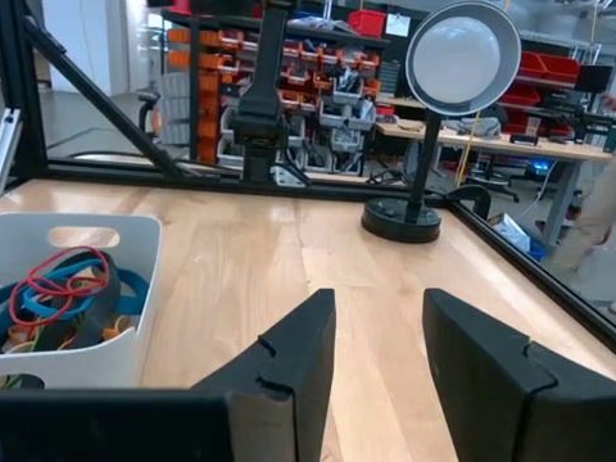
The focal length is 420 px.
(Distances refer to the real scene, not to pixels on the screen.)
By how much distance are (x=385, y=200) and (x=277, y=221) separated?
0.618ft

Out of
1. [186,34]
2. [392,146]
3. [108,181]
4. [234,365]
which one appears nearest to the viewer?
[234,365]

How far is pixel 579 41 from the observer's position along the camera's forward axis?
4.29m

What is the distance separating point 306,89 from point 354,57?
31.6 cm

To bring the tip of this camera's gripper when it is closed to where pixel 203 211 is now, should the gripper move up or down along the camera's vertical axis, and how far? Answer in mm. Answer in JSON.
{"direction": "up", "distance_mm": 49}

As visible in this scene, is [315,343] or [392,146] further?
[392,146]

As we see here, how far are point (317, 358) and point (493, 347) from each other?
0.03 m

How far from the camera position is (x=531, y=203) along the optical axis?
10.816ft

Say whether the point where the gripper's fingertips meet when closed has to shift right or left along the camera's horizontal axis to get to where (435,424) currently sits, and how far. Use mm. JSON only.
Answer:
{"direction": "right", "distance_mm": 75}

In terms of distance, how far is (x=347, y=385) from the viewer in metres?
0.33

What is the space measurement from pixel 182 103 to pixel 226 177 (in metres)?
2.03

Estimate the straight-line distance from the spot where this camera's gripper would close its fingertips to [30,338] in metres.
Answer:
0.31

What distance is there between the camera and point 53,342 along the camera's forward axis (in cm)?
29.6

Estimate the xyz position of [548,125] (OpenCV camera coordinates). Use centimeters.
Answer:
(183.4, -80.8, 305.0)

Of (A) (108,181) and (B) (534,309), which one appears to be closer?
(B) (534,309)

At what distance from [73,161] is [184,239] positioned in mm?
347

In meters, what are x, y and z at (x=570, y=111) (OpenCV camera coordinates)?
(1.917, -0.877, 2.910)

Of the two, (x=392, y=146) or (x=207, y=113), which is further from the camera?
(x=392, y=146)

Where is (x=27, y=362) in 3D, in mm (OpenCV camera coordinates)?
(-138, 65, 215)

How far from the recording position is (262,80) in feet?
2.26

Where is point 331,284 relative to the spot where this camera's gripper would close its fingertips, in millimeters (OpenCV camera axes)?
(10, 41, 366)

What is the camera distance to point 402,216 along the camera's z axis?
2.085 feet

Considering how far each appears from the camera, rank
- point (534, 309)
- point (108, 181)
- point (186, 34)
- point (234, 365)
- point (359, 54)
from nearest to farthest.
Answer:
point (234, 365)
point (534, 309)
point (108, 181)
point (359, 54)
point (186, 34)

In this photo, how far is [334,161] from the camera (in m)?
2.40

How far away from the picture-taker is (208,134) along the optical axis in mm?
2550

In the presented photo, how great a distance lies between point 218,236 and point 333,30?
1836mm

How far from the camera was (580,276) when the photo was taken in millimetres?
2421
